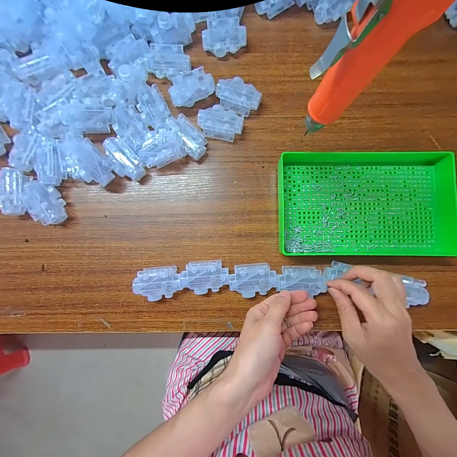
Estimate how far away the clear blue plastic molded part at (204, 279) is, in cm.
32.3
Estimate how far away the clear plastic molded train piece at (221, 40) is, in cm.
35.2
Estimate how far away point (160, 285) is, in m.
0.306
